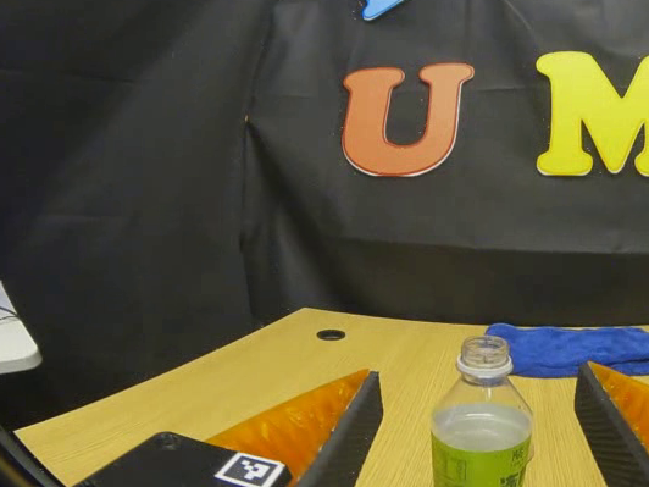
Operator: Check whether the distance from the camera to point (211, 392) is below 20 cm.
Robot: no
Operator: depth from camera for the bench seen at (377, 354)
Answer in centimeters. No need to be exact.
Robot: Somewhere near 57 cm.
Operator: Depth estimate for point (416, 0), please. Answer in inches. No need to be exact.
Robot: It's about 29 in away.
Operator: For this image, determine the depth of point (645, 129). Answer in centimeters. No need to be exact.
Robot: Looks like 48 cm.
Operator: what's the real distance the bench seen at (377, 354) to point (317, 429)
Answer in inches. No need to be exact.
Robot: Roughly 19 in in a straight line.
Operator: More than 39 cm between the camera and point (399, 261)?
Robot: yes
